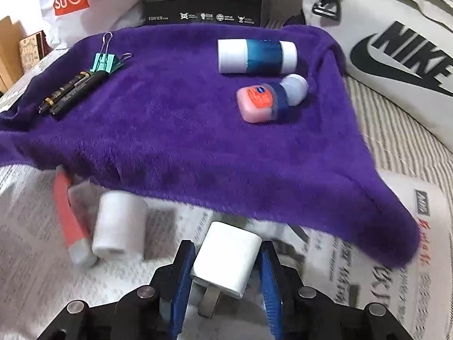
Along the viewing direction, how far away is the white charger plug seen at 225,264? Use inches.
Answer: 4.0 in from the camera.
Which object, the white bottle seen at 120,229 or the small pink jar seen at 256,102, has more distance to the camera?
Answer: I think the small pink jar.
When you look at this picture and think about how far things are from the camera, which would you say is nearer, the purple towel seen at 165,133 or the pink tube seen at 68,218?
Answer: The pink tube is nearer the lens.
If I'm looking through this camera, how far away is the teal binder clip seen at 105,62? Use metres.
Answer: I'd estimate 0.227 m.
